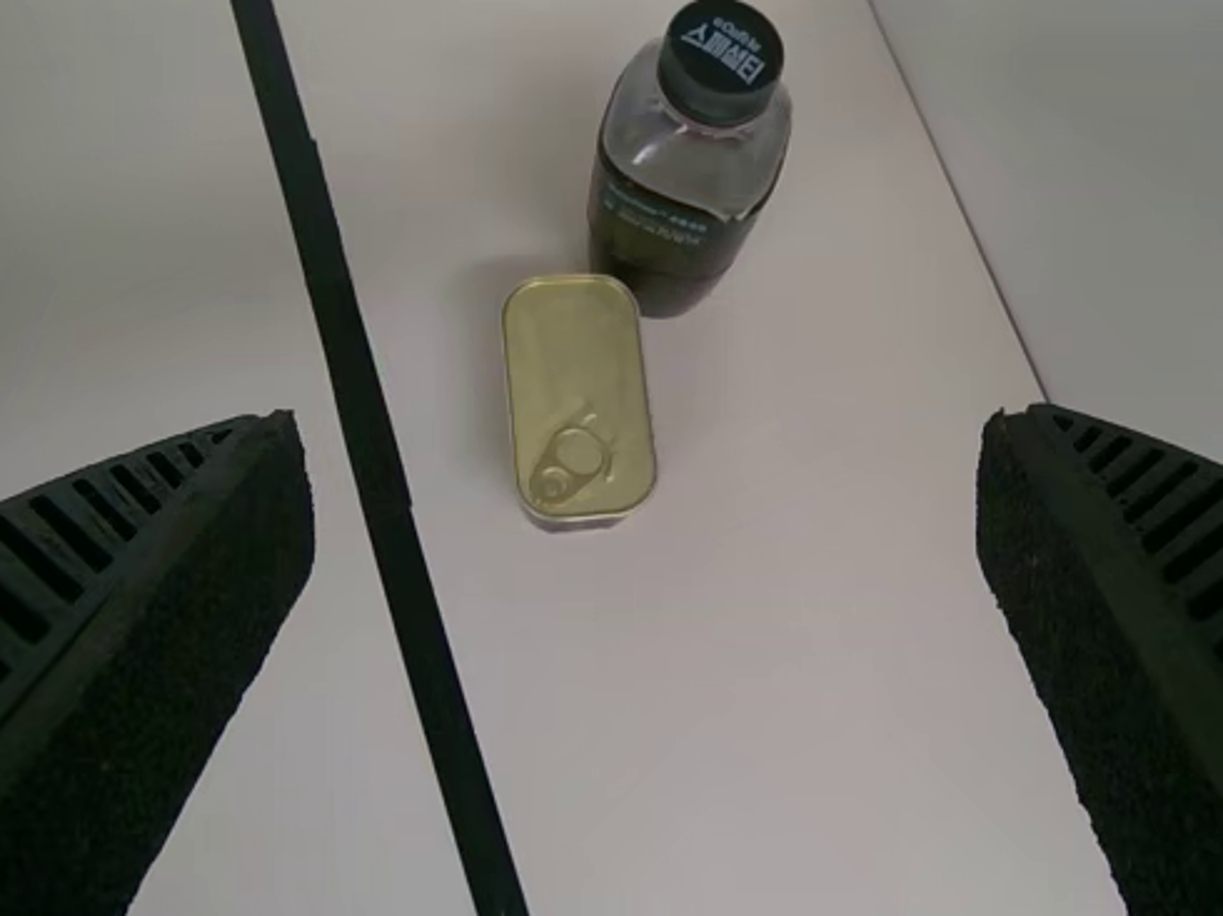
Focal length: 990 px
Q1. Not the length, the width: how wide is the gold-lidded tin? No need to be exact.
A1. The gold-lidded tin: about 2 inches.

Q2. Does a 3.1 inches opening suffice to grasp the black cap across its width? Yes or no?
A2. Yes.

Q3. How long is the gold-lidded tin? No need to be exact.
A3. About 4 inches, I think.

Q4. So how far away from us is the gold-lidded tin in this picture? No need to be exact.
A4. Approximately 16 inches.

